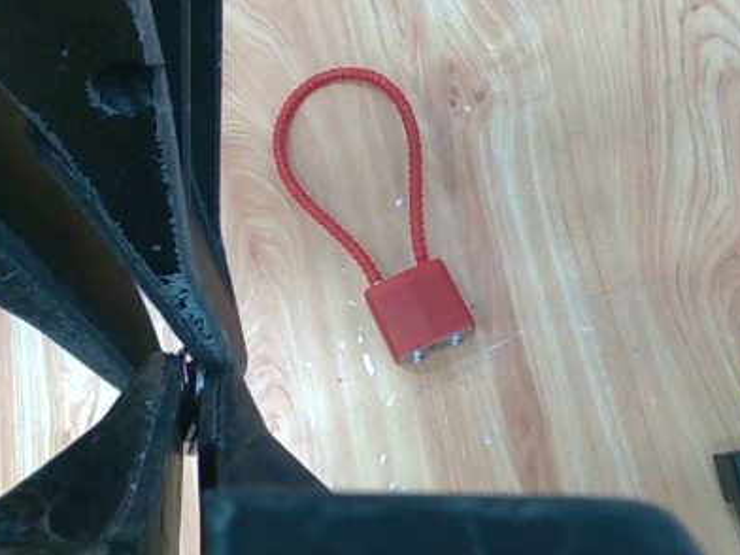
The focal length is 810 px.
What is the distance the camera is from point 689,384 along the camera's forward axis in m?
0.321

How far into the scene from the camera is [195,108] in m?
0.142

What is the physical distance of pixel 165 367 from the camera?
0.133 metres

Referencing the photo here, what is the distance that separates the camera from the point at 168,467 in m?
0.096

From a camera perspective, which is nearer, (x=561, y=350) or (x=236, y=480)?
(x=236, y=480)

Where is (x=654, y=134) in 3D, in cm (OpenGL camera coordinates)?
(11.2, 5.7, -34.9)

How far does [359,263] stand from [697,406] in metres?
0.134

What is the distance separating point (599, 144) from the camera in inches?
13.79

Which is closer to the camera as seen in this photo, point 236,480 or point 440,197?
point 236,480

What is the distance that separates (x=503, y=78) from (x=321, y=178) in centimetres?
8.8

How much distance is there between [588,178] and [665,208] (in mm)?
31

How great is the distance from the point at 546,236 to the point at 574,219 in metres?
0.013

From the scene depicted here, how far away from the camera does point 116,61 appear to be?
0.083m

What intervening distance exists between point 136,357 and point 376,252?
214mm

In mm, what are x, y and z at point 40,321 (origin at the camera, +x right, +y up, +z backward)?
(-53, -7, -124)

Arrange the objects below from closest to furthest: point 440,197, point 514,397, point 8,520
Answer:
point 8,520, point 514,397, point 440,197

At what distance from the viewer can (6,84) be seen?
0.079 meters

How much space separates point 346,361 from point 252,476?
250 mm

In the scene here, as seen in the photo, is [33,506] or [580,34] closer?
[33,506]

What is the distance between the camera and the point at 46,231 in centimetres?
11.8

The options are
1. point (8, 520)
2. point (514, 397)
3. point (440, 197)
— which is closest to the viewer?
point (8, 520)

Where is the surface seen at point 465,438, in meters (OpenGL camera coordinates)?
(0.035, -0.062, -0.324)

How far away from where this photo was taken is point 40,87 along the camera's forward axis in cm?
8.2
